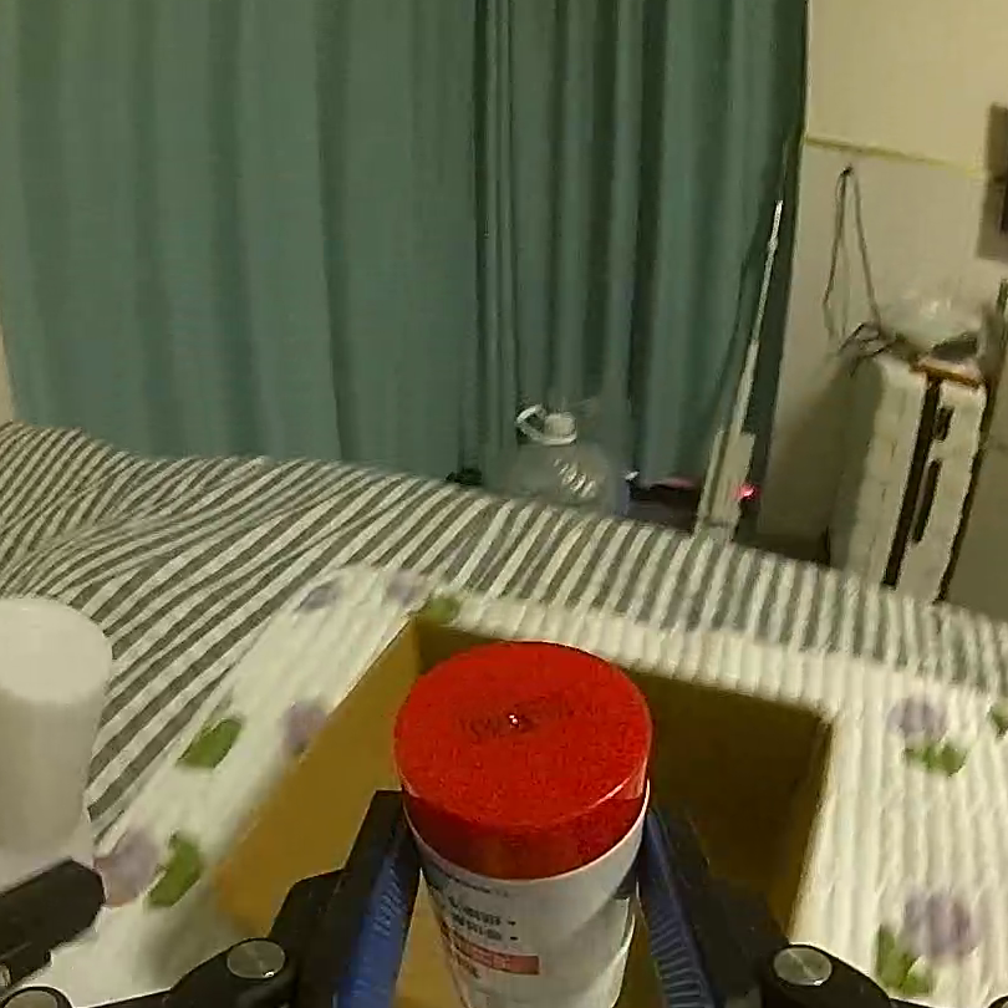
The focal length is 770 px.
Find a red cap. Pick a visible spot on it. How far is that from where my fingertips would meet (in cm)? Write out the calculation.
Where the fingertips would meet: pixel (536, 829), depth ≈ 12.9 cm
Red cap: pixel (519, 746), depth ≈ 10.0 cm
Forward = object depth - fingertip depth = 10.0 - 12.9 = -2.9 cm
Right of the fingertips ≈ -0.3 cm
Down from the fingertips ≈ -2.0 cm
Distance = √(forward² + right² + down²) = √((-2.9)² + (-0.3)² + (-2.0)²) = 3.5 cm
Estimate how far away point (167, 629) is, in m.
0.478
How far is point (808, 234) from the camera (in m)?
1.797
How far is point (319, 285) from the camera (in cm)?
147.5
